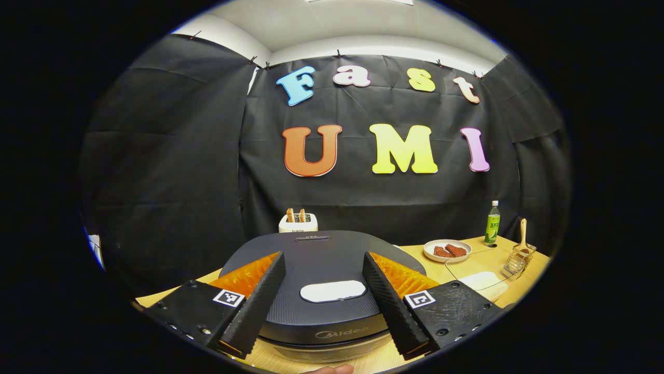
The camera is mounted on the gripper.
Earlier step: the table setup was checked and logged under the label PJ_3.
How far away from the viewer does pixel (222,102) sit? That's 70.1 centimeters.
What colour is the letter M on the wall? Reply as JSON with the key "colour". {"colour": "yellow"}
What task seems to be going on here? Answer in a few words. Preparing or cooking food
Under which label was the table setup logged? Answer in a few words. Label PJ_3
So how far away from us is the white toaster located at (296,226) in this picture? 48.8 centimeters from the camera.
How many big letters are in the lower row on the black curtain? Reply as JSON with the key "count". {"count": 3}
